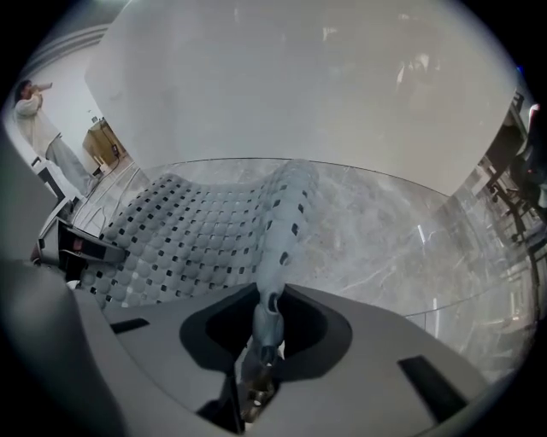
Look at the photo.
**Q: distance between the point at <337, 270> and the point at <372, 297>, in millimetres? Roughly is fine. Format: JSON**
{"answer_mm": 68}

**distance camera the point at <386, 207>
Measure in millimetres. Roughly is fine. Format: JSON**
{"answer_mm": 216}

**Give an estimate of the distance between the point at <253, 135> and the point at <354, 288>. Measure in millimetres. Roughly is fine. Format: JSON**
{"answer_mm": 376}

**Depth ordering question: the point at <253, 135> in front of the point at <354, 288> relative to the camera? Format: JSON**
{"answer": false}

